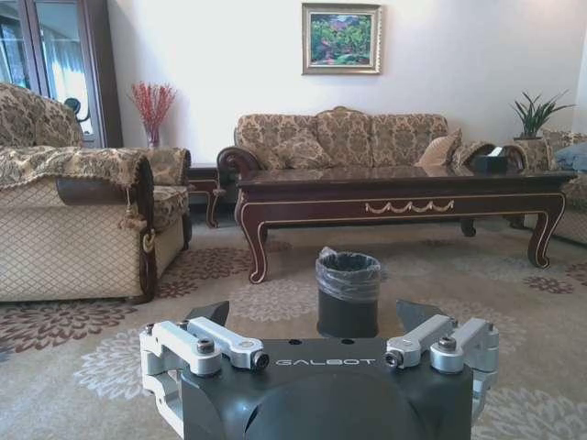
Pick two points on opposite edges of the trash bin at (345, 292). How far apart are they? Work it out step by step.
True span ≈ 20.6 cm
Edges: (318, 292), (378, 292)
Span in the image = 378 − 318 = 60 px
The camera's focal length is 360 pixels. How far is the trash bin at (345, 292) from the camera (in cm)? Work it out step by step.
Depth = focal length × true span ÷ span in the image = 360 × 20.6 ÷ 60 = 123.6 cm
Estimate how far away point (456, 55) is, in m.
3.662
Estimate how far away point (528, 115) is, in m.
3.618
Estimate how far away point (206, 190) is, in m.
2.913
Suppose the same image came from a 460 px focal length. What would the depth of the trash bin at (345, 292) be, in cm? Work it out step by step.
Depth = focal length × true span ÷ span in the image = 460 × 20.6 ÷ 60 = 157.9 cm
